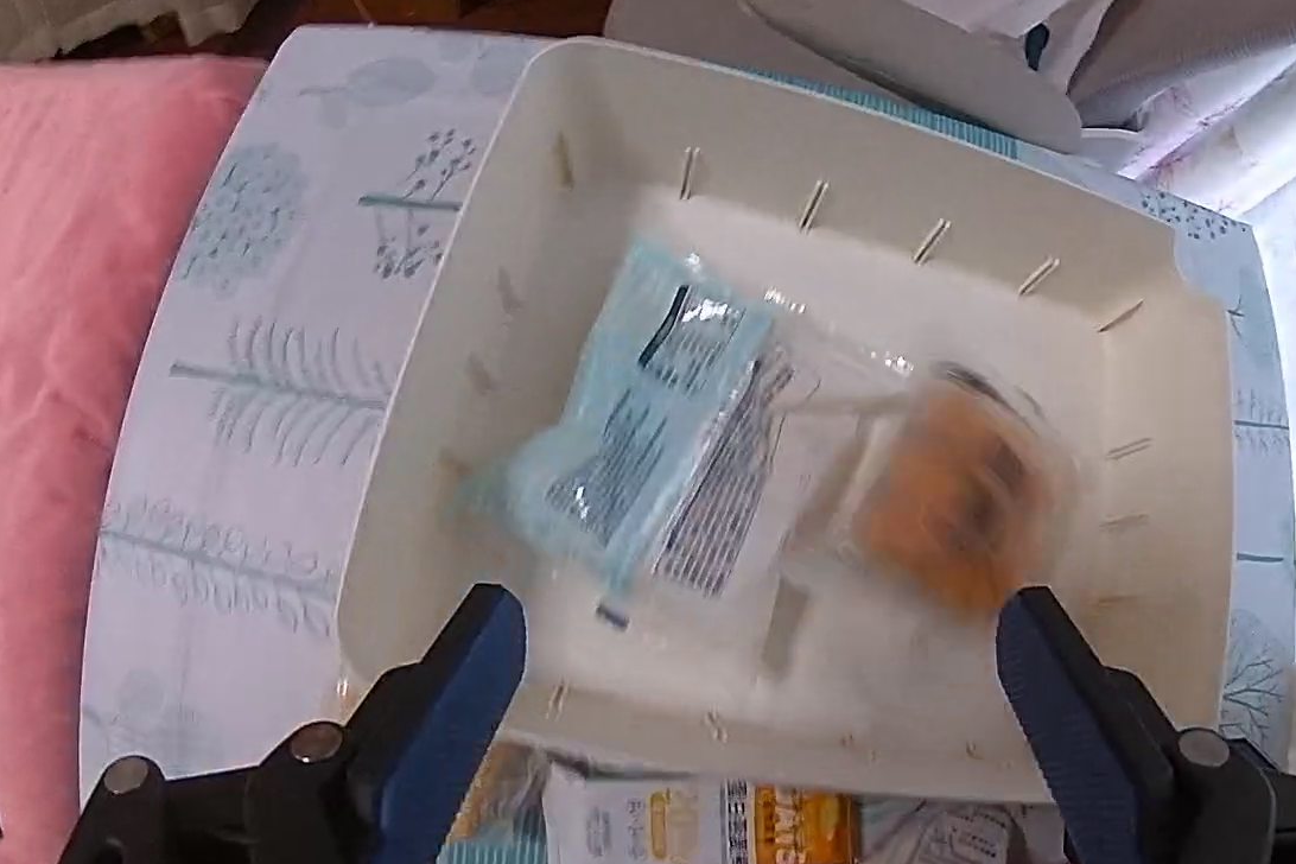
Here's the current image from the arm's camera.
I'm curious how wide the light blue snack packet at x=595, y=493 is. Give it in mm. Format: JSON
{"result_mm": 60}

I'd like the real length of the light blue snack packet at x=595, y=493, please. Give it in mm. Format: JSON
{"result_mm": 129}

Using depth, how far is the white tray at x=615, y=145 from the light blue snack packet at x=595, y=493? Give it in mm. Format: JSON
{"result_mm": 161}

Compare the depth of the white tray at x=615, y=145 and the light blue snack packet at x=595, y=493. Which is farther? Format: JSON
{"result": "white tray"}

